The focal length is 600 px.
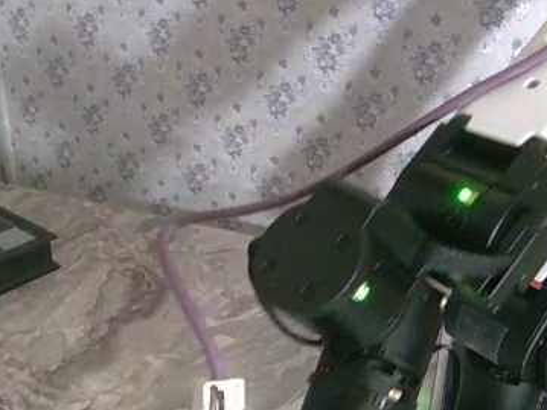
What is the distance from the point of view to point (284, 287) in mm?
273

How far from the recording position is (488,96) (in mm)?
359

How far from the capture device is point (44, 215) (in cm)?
80.5

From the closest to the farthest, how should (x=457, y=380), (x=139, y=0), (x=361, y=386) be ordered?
(x=361, y=386) → (x=457, y=380) → (x=139, y=0)

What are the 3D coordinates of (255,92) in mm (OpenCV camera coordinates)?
(-27, -148, 815)

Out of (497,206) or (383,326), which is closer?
(383,326)

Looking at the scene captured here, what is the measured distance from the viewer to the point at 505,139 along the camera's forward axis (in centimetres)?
33.4

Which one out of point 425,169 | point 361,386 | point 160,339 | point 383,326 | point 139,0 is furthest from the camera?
point 139,0

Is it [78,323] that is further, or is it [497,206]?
[78,323]

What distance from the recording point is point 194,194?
0.900 m

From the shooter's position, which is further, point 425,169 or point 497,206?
point 425,169

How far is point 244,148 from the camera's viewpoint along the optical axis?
84.9 cm

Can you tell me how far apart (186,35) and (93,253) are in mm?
317

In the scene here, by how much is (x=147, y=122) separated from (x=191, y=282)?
1.008 ft

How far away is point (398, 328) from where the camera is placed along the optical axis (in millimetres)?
290

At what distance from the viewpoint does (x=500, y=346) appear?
0.431 m

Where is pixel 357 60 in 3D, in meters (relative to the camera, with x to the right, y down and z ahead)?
(0.099, -0.174, 0.763)

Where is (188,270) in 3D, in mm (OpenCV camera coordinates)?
(-102, 78, 701)

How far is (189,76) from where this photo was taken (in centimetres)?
83.6

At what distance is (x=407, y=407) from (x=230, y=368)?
0.873ft

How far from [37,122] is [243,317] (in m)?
0.531

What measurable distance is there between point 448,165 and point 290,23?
1.606 ft

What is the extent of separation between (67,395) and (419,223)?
342mm
